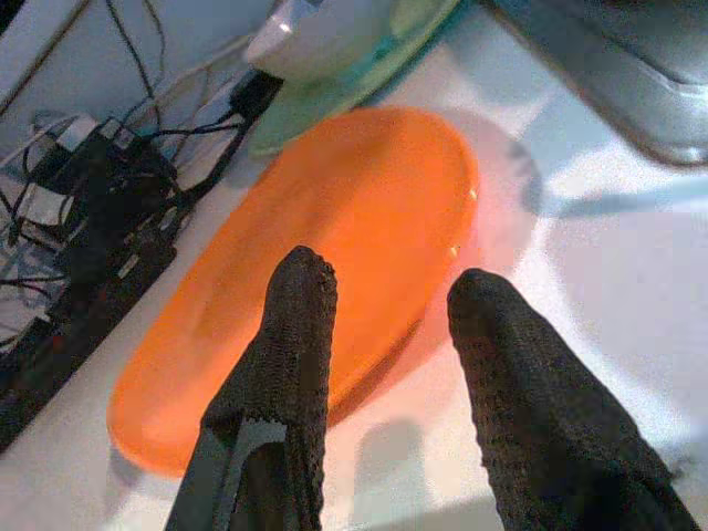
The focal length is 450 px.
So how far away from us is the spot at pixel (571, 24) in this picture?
about 21.2 centimetres

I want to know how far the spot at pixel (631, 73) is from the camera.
about 16.6 centimetres

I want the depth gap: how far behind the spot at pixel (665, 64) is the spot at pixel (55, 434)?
about 18.7 centimetres

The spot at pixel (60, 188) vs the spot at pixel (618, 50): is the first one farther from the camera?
yes

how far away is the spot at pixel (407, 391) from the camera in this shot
about 15.6 centimetres

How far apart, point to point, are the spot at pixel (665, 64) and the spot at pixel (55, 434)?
about 44.4 centimetres

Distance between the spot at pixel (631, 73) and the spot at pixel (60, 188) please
about 56.4 centimetres

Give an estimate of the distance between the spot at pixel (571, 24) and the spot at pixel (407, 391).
about 19.5 centimetres

